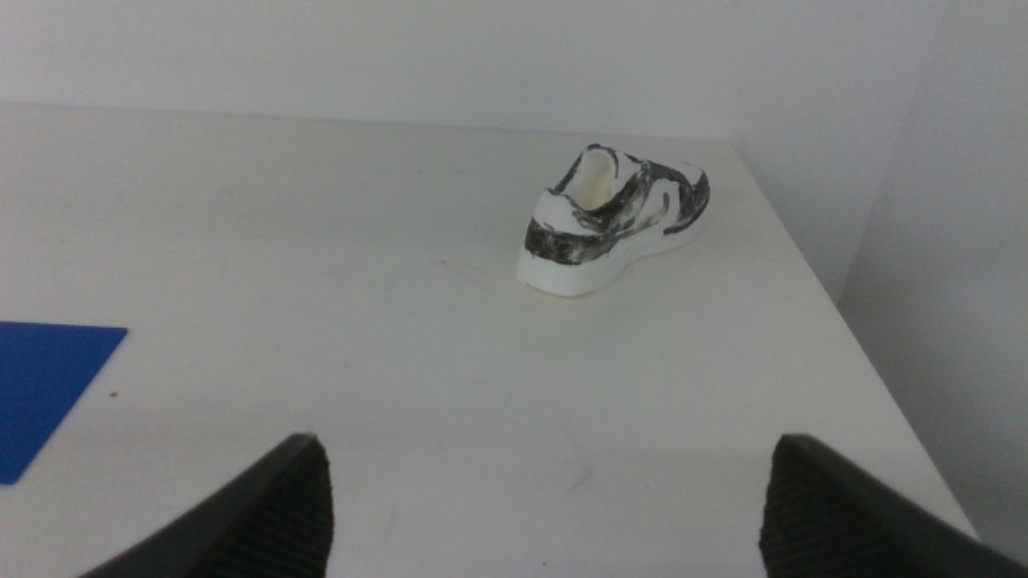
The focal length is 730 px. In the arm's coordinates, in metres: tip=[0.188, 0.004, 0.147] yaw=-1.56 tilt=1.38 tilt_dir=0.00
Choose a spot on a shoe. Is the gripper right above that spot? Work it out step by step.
Shoe: pixel (619, 214)
Where the gripper would land: below the picture
Gap right in the picture: about 0.057 m
Gap up in the picture: about 0.300 m
Picture right, in the arm's axes = (cos(yaw), sin(yaw)) = (cos(-1.56), sin(-1.56)) = (0.011, -1.000)
Picture up, in the arm's axes = (-sin(yaw), cos(yaw)) = (1.000, 0.011)
Move = gap right * picture right + gap up * picture up = 0.057 * (0.011, -1.000) + 0.300 * (1.000, 0.011) = (0.301, -0.054) m
New position = tip + move = (0.188, 0.004) + (0.301, -0.054) = (0.489, -0.050) m
Length of the move = sqrt(0.301^2 + (-0.054)^2) = 0.306 m
Lined up (within 0.02 m)? 0.306 >= 0.02, so no
